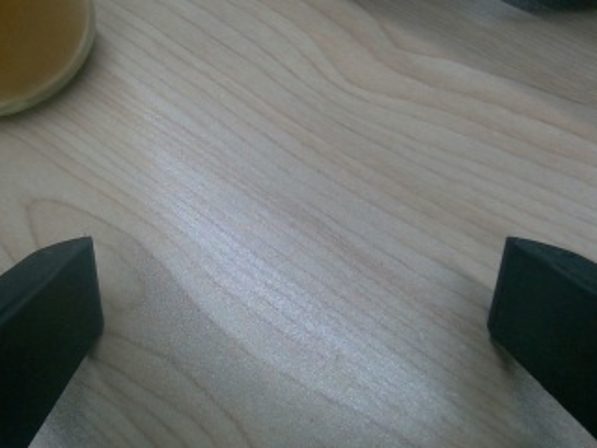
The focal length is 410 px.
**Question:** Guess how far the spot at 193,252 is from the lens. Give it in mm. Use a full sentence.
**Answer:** The range from the camera to the spot at 193,252 is 91mm.

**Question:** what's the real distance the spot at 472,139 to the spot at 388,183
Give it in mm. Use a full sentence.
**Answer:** The distance of the spot at 472,139 from the spot at 388,183 is about 28mm.

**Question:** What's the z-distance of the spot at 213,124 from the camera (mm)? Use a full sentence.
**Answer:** From where the picture was taken, the spot at 213,124 is about 108mm away.

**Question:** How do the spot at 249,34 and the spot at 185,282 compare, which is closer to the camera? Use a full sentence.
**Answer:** Looking at the spot at 249,34 and the spot at 185,282, the camera sits closer to the spot at 185,282.

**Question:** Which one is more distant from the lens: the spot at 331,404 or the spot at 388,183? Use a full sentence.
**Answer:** Out of the spot at 331,404 and the spot at 388,183, the one further from the camera is the spot at 388,183.

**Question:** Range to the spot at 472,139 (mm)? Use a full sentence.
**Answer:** The estimated depth of the spot at 472,139 from the camera is 112mm.

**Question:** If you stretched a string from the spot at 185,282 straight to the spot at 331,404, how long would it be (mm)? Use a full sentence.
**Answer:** Measured in 3D, the distance from the spot at 185,282 to the spot at 331,404 is 39mm.

